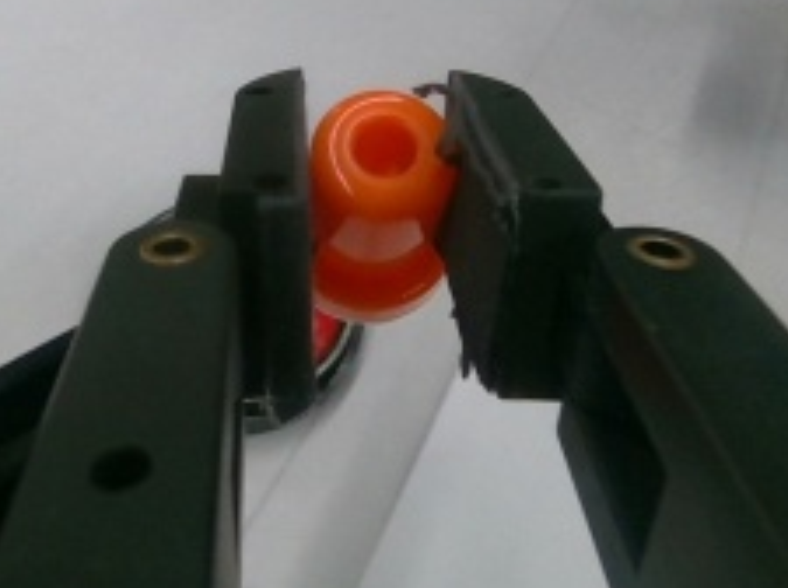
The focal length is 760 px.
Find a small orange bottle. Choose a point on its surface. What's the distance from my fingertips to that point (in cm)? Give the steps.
Where the fingertips would meet: pixel (355, 177), depth: about 10.8 cm
Small orange bottle: pixel (379, 176), depth: about 10.2 cm
Ahead = object depth - fingertip depth = 10.2 - 10.8 = -0.6 cm
Right of the fingertips: about 0.3 cm
Down from the fingertips: about 0.0 cm
Total distance = sqrt(ahead^2 + right^2 + down^2) = sqrt((-0.6)^2 + 0.3^2 + 0.0^2) = 0.7 cm
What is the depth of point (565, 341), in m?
0.084
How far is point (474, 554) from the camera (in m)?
0.181
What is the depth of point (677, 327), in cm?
6.5
